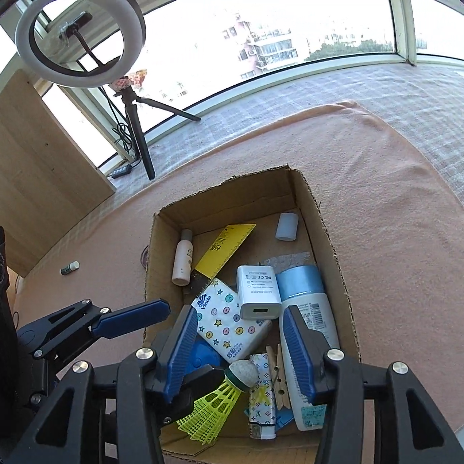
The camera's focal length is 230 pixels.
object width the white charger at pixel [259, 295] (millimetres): 35
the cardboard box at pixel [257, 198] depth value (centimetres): 24.9
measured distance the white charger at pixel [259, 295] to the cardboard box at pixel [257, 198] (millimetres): 116
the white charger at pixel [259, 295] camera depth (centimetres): 18.6
